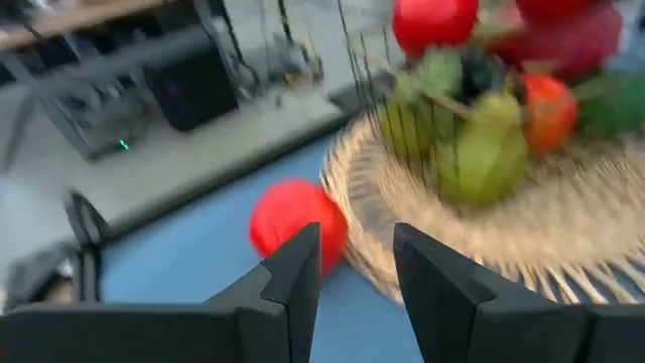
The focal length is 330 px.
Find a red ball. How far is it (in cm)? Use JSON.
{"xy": [295, 214], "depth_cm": 24.3}
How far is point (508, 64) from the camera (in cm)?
34.4
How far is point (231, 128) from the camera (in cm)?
219.9
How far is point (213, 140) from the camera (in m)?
2.106
